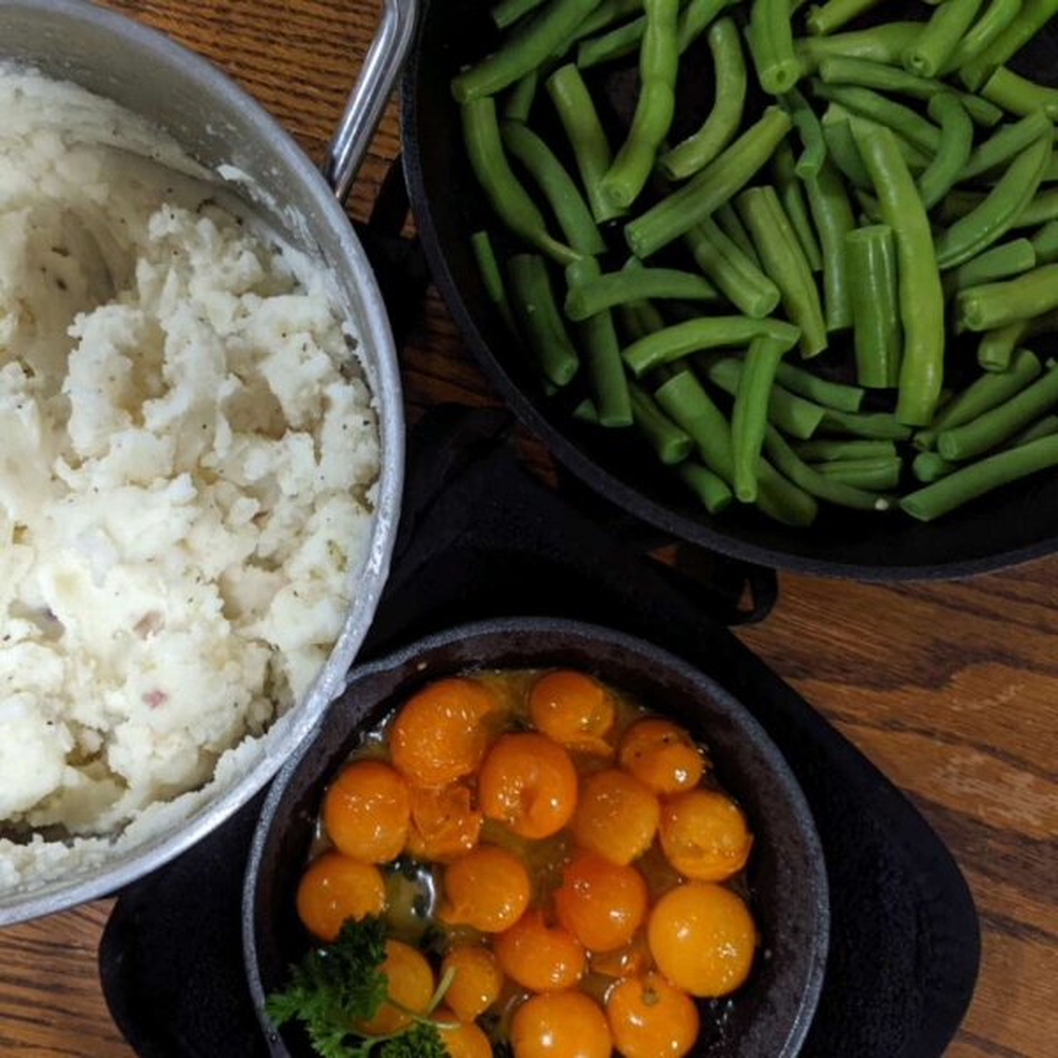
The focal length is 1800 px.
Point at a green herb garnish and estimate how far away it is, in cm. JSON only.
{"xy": [353, 998], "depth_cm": 44.5}
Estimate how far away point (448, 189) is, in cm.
47.2
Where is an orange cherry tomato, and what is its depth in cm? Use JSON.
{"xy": [702, 938], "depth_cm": 47.0}
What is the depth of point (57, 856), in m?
0.405
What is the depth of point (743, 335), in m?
0.463
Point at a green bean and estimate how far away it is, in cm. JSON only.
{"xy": [908, 275], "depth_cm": 46.6}
